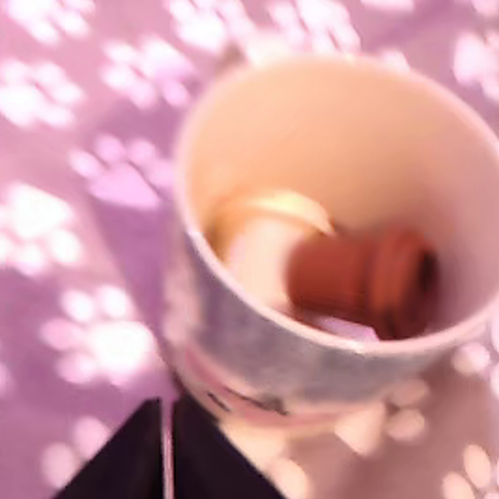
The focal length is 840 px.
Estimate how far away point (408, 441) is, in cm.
24.2
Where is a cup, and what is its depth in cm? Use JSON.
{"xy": [356, 133], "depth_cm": 23.0}
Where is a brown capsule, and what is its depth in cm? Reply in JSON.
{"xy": [376, 279], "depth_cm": 21.0}
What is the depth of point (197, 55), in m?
0.32
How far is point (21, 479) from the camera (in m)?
0.23
